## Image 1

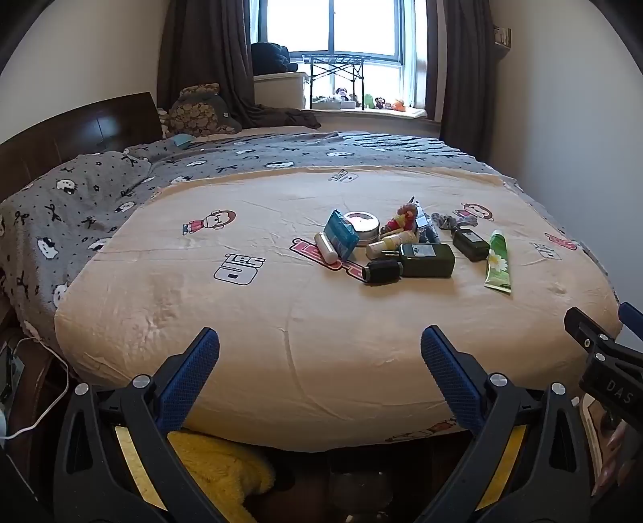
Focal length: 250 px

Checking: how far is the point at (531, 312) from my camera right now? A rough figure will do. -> Approx. 250 mm.
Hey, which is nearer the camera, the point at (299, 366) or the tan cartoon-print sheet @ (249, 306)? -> The point at (299, 366).
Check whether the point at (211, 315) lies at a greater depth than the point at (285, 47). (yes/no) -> No.
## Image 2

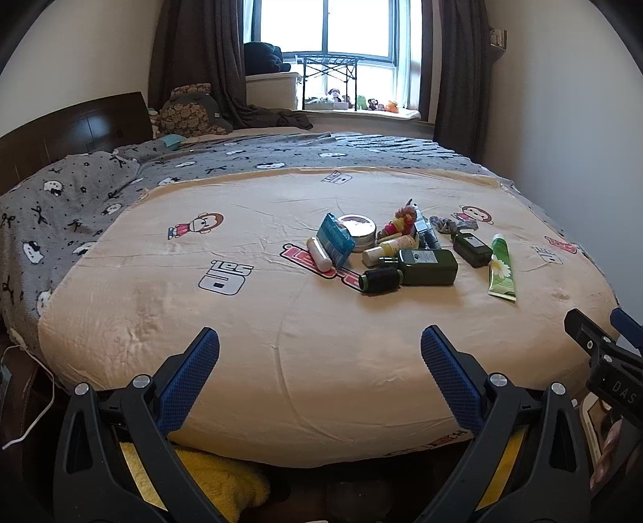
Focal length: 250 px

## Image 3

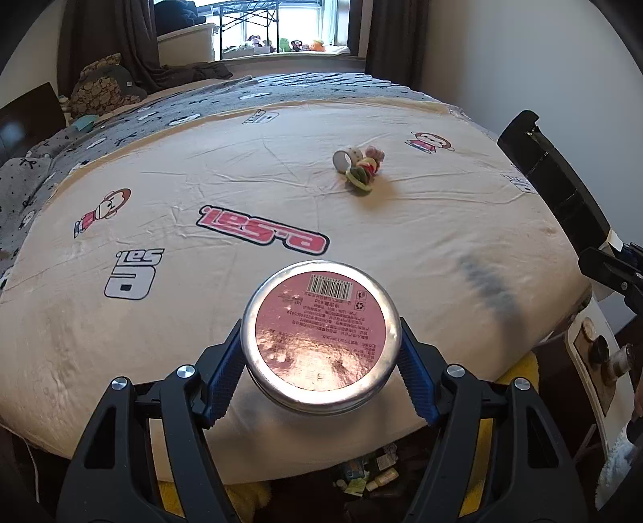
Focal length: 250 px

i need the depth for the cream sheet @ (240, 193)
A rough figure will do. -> Approx. 269 mm.
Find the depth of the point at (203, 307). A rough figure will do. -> Approx. 170 mm.
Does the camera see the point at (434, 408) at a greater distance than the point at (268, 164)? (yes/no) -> No.
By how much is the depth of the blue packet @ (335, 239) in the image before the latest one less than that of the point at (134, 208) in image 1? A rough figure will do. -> 253 mm.
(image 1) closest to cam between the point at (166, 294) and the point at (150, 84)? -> The point at (166, 294).
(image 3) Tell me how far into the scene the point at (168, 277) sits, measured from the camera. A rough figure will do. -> Approx. 186 mm.
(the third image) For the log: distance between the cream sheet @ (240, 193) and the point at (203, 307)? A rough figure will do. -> Approx. 150 mm.
